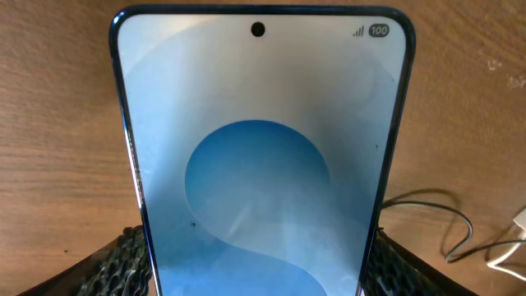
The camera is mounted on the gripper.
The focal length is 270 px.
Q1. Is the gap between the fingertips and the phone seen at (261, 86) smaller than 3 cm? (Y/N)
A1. N

